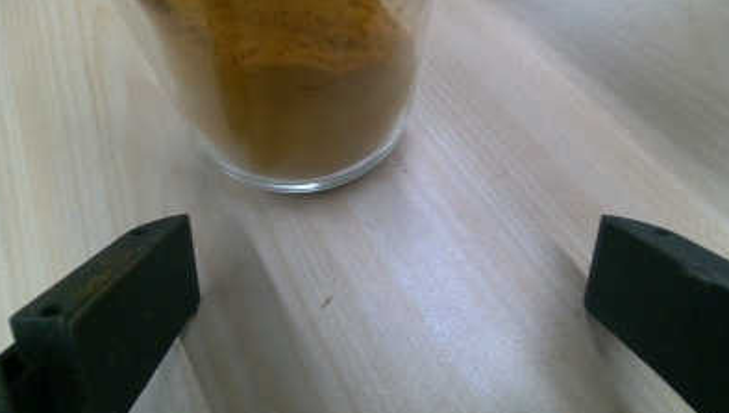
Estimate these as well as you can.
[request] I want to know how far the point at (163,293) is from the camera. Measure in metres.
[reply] 0.079 metres
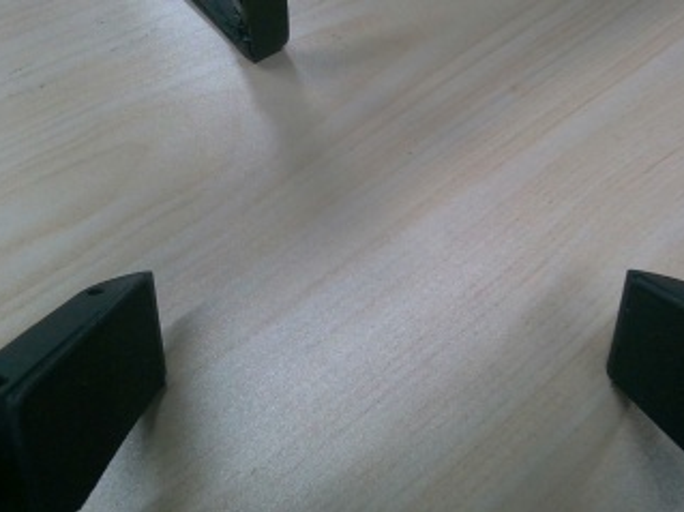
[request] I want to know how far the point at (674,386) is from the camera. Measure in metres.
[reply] 0.081 metres
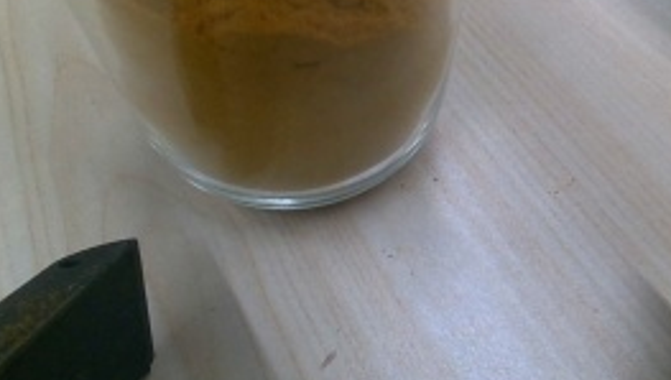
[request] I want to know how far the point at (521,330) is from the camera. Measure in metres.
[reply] 0.123 metres
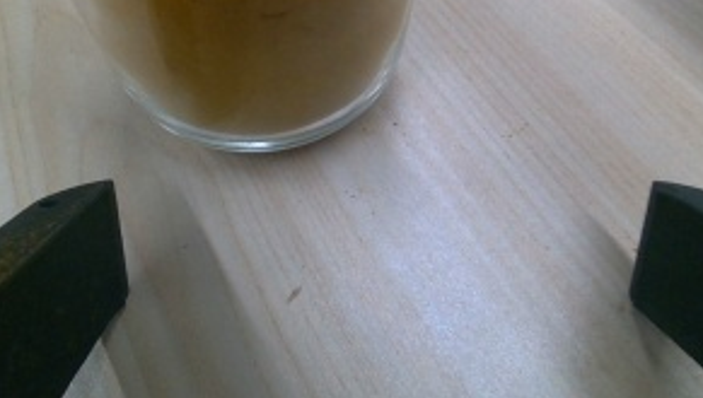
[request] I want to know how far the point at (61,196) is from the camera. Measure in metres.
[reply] 0.083 metres
